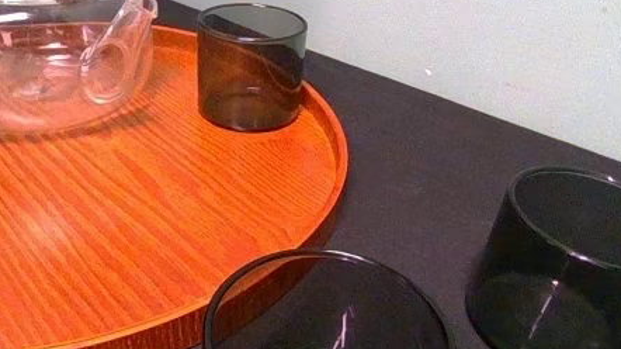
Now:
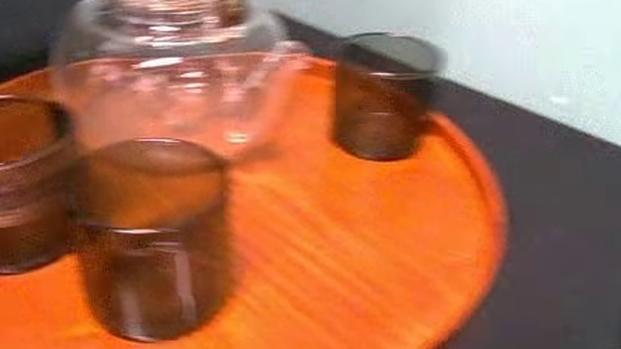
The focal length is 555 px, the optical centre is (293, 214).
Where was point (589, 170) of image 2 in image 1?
[453, 133]
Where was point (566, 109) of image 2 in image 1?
[436, 80]
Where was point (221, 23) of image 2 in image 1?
out of view
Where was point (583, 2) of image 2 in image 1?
out of view
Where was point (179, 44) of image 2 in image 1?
out of view
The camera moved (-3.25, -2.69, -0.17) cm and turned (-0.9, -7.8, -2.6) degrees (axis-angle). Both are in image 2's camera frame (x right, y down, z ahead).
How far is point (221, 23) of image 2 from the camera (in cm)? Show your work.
In image 1: out of view, so can't triangulate
Depth by eye ~ 28.5 cm
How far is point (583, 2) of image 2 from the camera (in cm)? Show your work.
In image 1: out of view, so can't triangulate
Depth by eye ~ 38.9 cm
